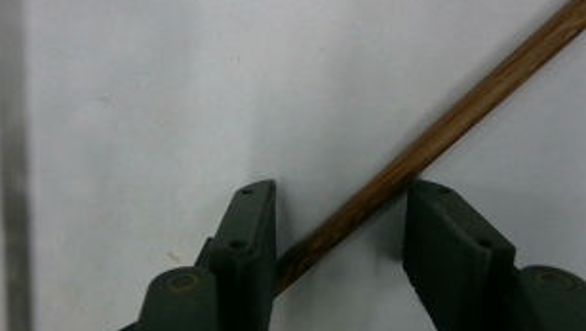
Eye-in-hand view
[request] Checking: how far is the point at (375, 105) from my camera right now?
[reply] 4 inches
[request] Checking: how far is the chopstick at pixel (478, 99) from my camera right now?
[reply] 4 inches
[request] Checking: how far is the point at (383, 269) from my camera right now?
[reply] 4 inches
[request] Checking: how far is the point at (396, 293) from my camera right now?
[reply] 4 inches
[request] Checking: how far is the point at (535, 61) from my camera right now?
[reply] 4 inches
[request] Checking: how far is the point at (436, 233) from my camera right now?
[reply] 3 inches
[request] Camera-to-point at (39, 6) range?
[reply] 4 inches
